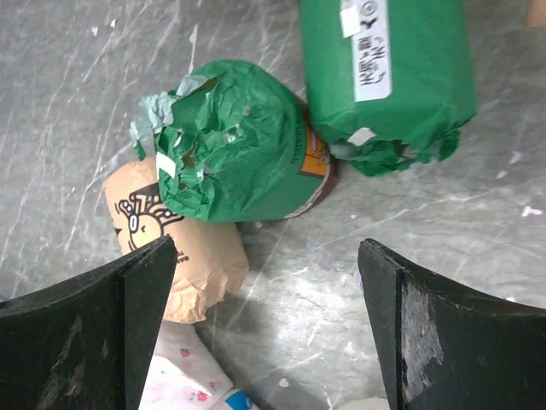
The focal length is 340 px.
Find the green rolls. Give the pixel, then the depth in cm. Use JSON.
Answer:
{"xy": [239, 154], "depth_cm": 18.5}

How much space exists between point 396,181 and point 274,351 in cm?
20.5

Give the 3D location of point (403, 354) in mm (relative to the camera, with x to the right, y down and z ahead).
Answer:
(37, 46, 100)

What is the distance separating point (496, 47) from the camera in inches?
9.94

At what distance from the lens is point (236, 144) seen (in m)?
0.18

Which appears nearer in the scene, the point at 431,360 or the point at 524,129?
the point at 431,360

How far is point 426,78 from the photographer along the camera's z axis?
0.591ft

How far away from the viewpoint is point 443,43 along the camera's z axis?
0.594ft

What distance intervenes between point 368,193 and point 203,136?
0.15 metres

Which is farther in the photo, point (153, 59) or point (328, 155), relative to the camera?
point (153, 59)

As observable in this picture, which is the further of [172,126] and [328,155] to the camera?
[328,155]

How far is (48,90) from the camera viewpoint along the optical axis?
502mm

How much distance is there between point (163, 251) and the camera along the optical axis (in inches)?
5.12

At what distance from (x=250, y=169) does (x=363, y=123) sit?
0.236ft

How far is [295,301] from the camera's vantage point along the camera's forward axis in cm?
32.7

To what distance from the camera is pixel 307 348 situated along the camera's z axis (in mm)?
322

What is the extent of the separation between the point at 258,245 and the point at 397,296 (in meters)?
0.25

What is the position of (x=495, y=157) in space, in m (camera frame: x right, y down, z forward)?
(0.165, -0.034, 0.253)
